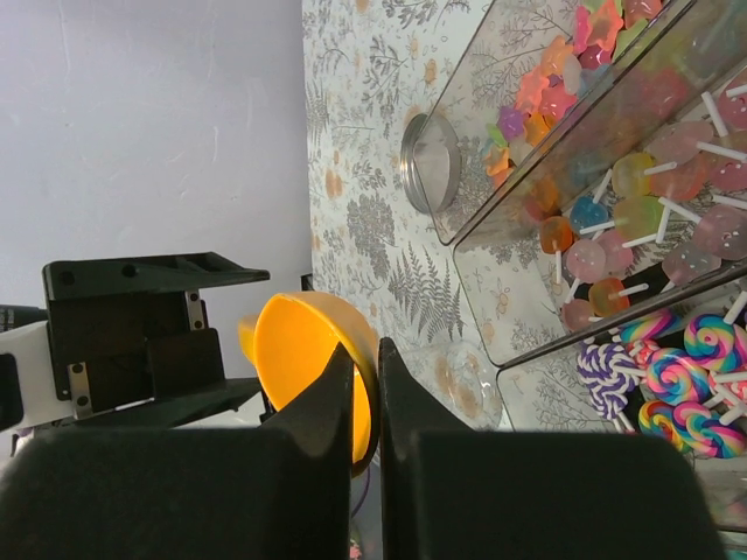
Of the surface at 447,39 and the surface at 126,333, the surface at 447,39 is lower.
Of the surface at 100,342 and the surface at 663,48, the surface at 663,48 is lower.
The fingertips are 16cm off the tabletop.
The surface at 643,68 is 5cm above the tabletop.
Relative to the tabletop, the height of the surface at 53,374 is 29cm.
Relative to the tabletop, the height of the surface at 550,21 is 0cm.
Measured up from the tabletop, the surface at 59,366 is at 29cm.
